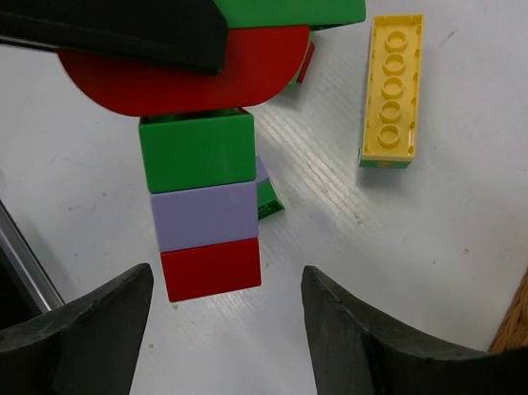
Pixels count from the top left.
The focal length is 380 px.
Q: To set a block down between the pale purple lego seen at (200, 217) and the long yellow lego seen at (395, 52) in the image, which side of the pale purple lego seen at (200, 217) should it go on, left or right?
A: Right
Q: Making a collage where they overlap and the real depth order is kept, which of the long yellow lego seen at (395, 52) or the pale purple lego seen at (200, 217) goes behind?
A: The long yellow lego
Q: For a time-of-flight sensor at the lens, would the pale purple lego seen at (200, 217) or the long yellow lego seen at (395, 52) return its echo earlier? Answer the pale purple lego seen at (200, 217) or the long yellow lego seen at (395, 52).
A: The pale purple lego
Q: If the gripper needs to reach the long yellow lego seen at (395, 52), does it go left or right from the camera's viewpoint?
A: Right
